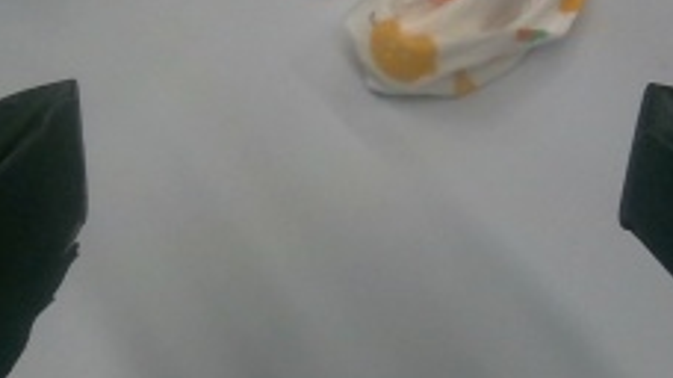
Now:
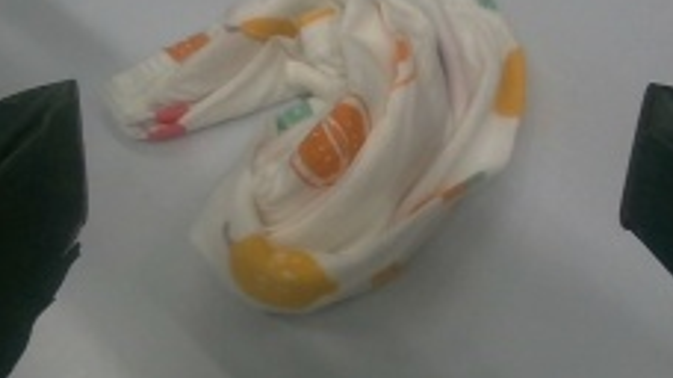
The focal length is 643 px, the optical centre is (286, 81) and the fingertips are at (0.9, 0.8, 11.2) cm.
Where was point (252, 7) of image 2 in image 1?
out of view
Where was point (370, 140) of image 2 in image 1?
out of view
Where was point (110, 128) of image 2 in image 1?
out of view
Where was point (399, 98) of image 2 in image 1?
out of view
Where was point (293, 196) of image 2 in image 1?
[420, 3]
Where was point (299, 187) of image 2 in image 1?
out of view
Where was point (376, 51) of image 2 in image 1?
out of view
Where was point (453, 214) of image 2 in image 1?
[516, 68]
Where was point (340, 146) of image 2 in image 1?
out of view
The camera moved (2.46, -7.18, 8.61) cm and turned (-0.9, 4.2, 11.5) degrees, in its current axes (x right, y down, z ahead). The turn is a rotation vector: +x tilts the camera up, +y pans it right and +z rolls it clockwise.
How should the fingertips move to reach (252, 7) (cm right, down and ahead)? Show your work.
Same point in image 1: out of view, so can't triangulate
Depth by eye: about 22.6 cm
Right of the camera = (x - centre x) * depth / focal length = (252 - 286) * 22.6 / 643 = -1.2 cm
Down from the camera = (y - centre y) * depth / focal length = (7 - 81) * 22.6 / 643 = -2.6 cm
From the fingertips = (right, down, depth) - fingertips = (-1.2, -2.6, 22.6) - (0.9, 0.8, 11.2) = (-2.1, -3.4, 11.4) cm
Between the fingers? no
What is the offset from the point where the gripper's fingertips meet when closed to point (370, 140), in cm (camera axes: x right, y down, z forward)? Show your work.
Same point in image 1: out of view, so can't triangulate
Depth by eye: about 17.3 cm
Right of the camera = (x - centre x) * depth / focal length = (370 - 286) * 17.3 / 643 = 2.3 cm
Down from the camera = (y - centre y) * depth / focal length = (140 - 81) * 17.3 / 643 = 1.6 cm
From the fingertips = (right, down, depth) - fingertips = (2.3, 1.6, 17.3) - (0.9, 0.8, 11.2) = (1.4, 0.8, 6.1) cm
Between the fingers? no
